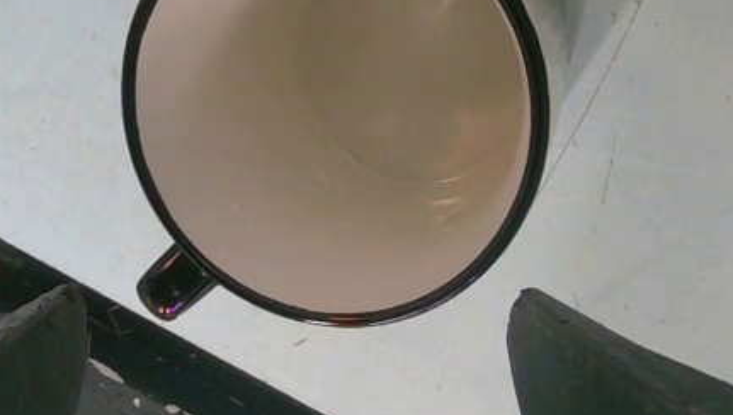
Q1. I need to know if the spot at pixel x=204, y=397 is closer than 10 cm to the camera.
a) No b) Yes
A1. a) No

Q2. How much distance separates the camera from the spot at pixel x=580, y=279?
a) 80 cm b) 24 cm c) 44 cm
A2. b) 24 cm

Q3. Quick one: depth of the spot at pixel x=264, y=291?
a) 35 cm b) 16 cm
A3. b) 16 cm

